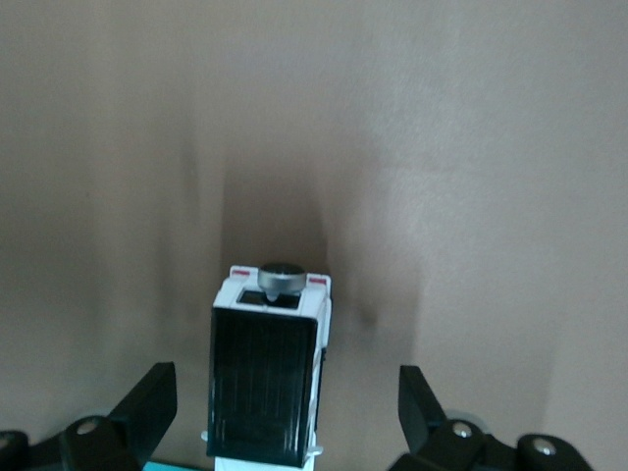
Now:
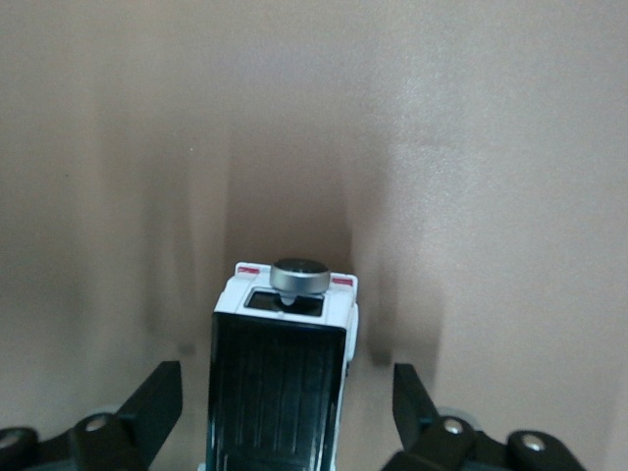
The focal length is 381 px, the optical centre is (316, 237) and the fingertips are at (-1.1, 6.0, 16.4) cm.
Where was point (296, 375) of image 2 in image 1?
[278, 356]
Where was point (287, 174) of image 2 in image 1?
[273, 190]
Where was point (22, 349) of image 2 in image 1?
[49, 341]
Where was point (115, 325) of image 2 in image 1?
[129, 317]
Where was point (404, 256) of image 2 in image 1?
[373, 254]
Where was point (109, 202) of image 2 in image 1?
[123, 208]
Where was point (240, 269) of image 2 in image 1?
[234, 272]
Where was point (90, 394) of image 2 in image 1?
[109, 378]
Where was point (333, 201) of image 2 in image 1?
[311, 214]
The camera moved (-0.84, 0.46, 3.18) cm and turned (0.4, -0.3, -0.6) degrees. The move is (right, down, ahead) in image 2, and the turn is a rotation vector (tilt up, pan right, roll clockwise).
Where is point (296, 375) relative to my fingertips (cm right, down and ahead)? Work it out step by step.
Match in image 1: (278, 356)
Lens distortion: small
With the camera's turn undone = (278, 356) rotated by (-0.4, 0.3, 0.6) degrees = (279, 358)
Parallax in x = 279 - 296 = -17 px
Pixels from centre = 279 - 316 = -37 px
Depth = (focal length * move right - pixels from centre * move ahead) / parallax = (381 * (-0.84) - (-37) * 3.18) / (-17) = (-320.04 - (-117.66)) / (-17) = -202.38 / (-17) = 11.9 cm
Right of the camera = (x - centre x) * depth / focal length = (296 - 316) * 11.9 / 381 = -0.6 cm
Down from the camera = (y - centre y) * depth / focal length = (375 - 237) * 11.9 / 381 = 4.3 cm
From the fingertips = (right, down, depth) - fingertips = (-0.6, 4.3, 11.9) - (-1.1, 6.0, 16.4) = (0.5, -1.7, -4.5) cm
Would closing now pinch that exact spot? no
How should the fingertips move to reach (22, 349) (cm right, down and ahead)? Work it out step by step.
Match in image 1: (49, 341)
Lens distortion: small
With the camera's turn undone = (49, 341) rotated by (-0.4, 0.3, 0.6) degrees = (50, 341)
Parallax in x = 50 - 22 = 28 px
Pixels from centre = 50 - 316 = -266 px
Depth = (focal length * move right - pixels from centre * move ahead) / parallax = (381 * (-0.84) - (-266) * 3.18) / 28 = (-320.04 - (-845.88)) / 28 = 525.84 / 28 = 18.8 cm
Right of the camera ≈ -14.7 cm
Down from the camera ≈ 5.6 cm
From the fingertips = (right, down, depth) - fingertips = (-14.7, 5.6, 18.8) - (-1.1, 6.0, 16.4) = (-13.6, -0.4, 2.4) cm
Would closing now pinch that exact spot? no
